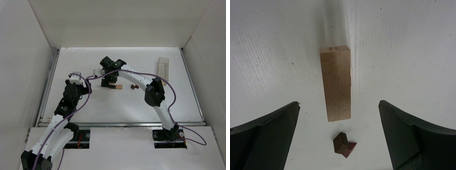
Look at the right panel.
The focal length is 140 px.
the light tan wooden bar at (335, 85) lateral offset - left 0.2 cm
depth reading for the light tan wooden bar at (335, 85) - 12.4 cm
